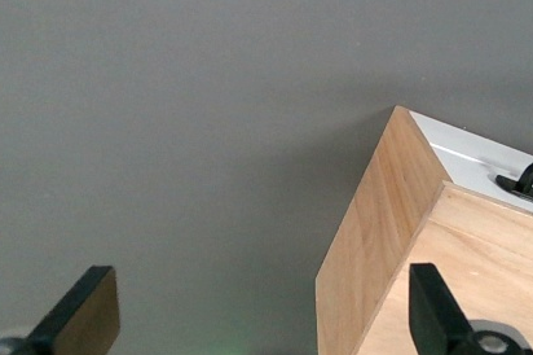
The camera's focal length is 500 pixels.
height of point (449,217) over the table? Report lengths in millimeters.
It's 211 mm up.
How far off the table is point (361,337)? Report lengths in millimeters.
Its height is 209 mm.
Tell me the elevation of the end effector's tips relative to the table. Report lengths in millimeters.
I'd estimate 419 mm.
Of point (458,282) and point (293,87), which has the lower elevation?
Point (293,87) is lower.
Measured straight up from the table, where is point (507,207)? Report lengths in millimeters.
Its height is 210 mm.
